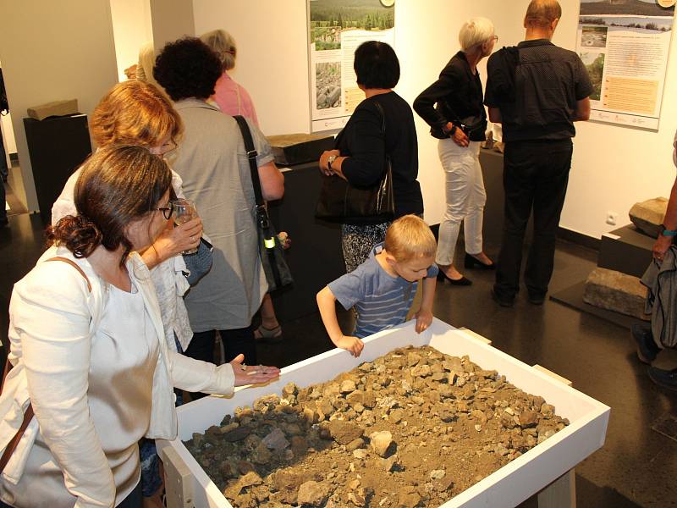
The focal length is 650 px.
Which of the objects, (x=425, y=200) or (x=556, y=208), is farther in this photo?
(x=425, y=200)

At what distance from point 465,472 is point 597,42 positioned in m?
4.15

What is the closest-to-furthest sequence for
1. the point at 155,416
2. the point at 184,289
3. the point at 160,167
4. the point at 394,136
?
the point at 160,167 < the point at 155,416 < the point at 184,289 < the point at 394,136

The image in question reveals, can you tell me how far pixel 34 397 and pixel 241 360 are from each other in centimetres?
83

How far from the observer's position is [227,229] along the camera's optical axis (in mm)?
2490

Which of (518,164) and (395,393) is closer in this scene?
(395,393)

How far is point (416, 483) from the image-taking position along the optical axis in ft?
6.19

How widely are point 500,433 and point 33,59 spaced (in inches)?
232

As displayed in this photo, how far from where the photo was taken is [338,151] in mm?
3008

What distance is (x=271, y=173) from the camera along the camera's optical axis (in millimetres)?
2533

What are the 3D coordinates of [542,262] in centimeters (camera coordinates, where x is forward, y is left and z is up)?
(439, -138, -5)

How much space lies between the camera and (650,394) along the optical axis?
338 cm

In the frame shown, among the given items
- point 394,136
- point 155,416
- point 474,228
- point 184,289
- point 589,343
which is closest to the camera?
point 155,416

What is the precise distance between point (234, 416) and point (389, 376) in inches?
23.4

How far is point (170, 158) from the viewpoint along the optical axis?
2.32 m

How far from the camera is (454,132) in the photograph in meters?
4.35

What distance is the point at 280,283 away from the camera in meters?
2.72

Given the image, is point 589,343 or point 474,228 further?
point 474,228

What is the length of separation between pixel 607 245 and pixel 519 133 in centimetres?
109

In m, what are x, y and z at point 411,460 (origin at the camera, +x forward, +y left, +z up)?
(1.98, -0.22, -0.63)

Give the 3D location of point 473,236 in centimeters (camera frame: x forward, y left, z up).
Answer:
(489, -102, 13)

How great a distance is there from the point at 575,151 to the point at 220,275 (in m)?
3.91

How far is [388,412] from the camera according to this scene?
7.29 ft
